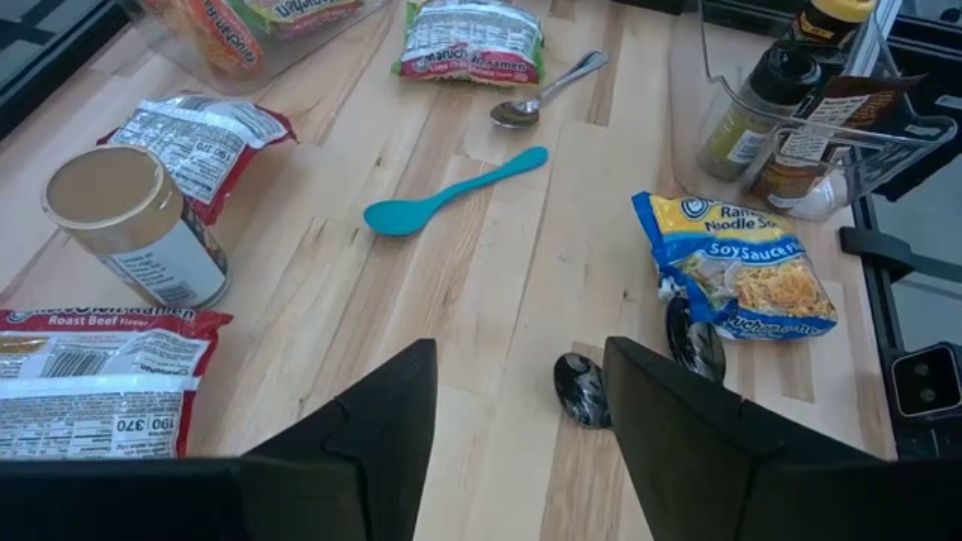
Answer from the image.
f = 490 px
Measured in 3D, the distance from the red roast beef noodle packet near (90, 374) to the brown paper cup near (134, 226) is 4in.
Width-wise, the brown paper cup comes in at 2in.
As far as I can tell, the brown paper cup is 10in from the camera.
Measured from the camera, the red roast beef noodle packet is 11in away.
